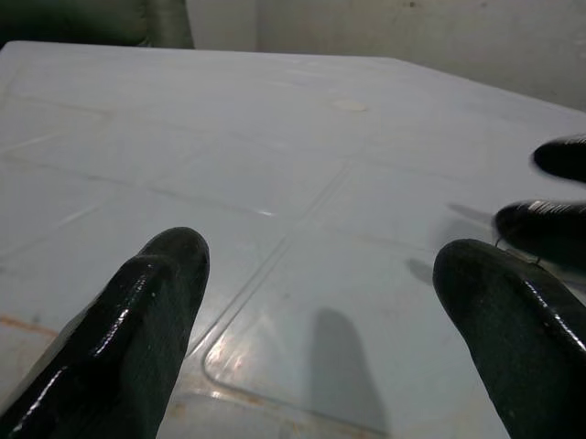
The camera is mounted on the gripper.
farther from camera: the spot at (x=412, y=39) or the spot at (x=147, y=55)?
Answer:
spot at (x=412, y=39)
Check which of the spot at (x=172, y=258) and the spot at (x=182, y=183) is farther from the camera.
Answer:
spot at (x=182, y=183)
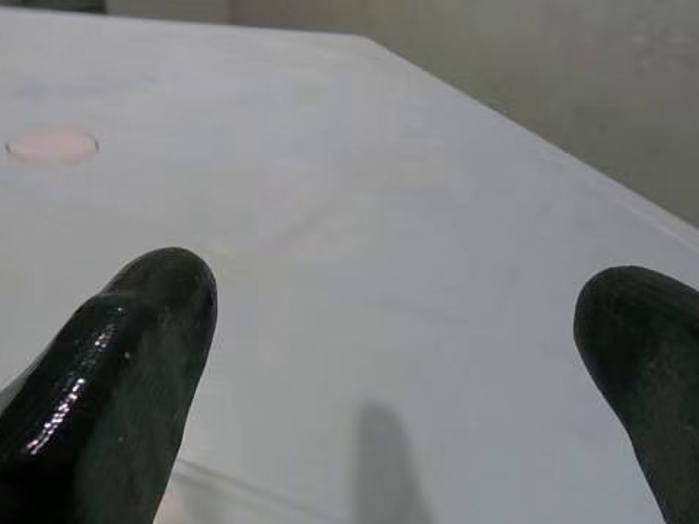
farther from camera: the spot at (x=593, y=254) or the spot at (x=505, y=448)?
Answer:
spot at (x=593, y=254)
Check which of the spot at (x=444, y=3) and the spot at (x=645, y=210) is farther from the camera.
Answer:
spot at (x=444, y=3)
